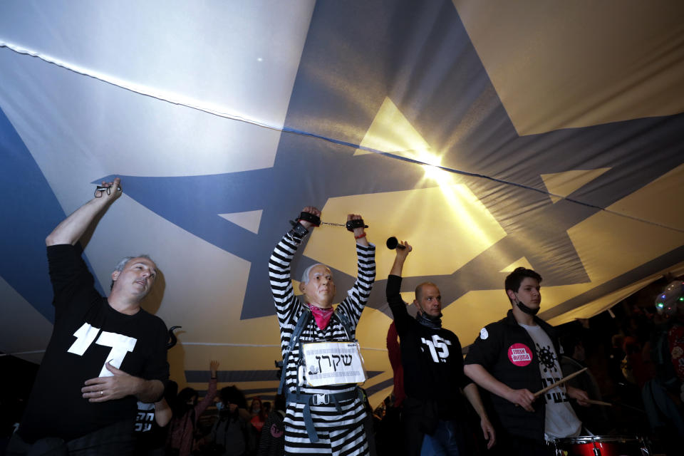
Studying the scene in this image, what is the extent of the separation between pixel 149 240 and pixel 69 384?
4.59ft

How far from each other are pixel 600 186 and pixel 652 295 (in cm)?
476

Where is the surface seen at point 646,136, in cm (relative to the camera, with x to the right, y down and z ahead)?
(201, -60, 252)

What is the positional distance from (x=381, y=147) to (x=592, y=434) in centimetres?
207

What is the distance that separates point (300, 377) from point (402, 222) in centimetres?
164

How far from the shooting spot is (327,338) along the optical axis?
7.59ft

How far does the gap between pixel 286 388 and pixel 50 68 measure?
2084 mm

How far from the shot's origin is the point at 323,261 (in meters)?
3.63

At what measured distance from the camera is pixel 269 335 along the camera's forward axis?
14.3 feet

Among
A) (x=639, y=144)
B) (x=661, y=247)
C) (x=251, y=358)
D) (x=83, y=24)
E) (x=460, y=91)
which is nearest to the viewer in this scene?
(x=83, y=24)

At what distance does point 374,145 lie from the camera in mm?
2477

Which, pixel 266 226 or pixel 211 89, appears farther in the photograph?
pixel 266 226

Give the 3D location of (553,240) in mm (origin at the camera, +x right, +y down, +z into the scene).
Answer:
(2003, 118, 3605)

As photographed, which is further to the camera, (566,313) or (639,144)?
(566,313)

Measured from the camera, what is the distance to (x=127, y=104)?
82.6 inches

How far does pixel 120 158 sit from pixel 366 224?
1838 millimetres

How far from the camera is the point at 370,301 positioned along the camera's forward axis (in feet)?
14.1

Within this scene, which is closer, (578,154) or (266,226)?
(578,154)

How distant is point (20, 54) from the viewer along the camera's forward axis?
1.84 metres

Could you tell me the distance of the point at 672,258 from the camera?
14.0ft

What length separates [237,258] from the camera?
3.32 meters

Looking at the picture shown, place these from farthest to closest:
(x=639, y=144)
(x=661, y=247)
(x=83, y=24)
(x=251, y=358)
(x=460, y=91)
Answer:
1. (x=251, y=358)
2. (x=661, y=247)
3. (x=639, y=144)
4. (x=460, y=91)
5. (x=83, y=24)

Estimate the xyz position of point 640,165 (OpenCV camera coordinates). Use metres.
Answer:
(2.17, -0.45, 2.78)
